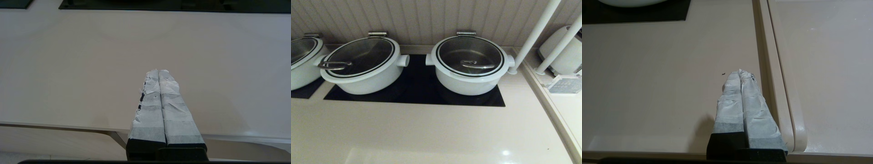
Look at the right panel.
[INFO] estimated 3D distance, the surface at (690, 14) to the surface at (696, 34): 7 centimeters
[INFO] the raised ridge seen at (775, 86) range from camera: 20 centimeters
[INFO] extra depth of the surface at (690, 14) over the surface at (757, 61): 8 centimeters
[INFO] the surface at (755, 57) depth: 27 centimeters
